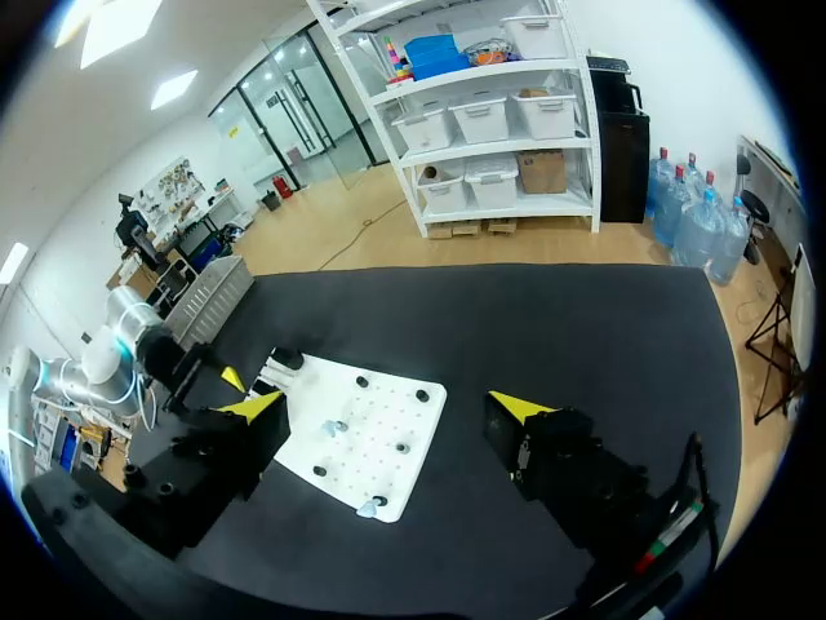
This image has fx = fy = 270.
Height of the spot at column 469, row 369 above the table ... 0 centimeters
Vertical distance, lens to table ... 27 centimeters
